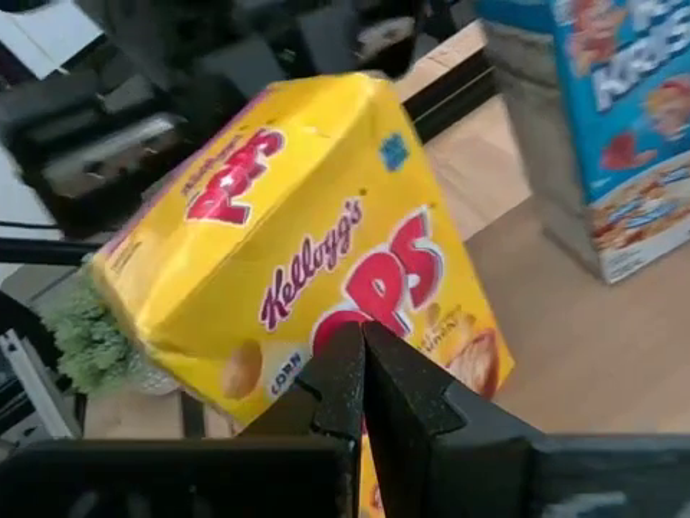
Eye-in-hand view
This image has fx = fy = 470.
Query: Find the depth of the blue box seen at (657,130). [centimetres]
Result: 13.8 centimetres
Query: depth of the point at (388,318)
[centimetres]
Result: 11.9 centimetres
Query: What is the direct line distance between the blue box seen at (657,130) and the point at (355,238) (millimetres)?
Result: 98 millimetres
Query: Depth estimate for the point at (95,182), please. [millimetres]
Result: 159 millimetres
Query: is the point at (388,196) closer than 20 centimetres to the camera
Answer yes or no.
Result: yes
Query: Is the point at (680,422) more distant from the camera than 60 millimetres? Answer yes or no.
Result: yes
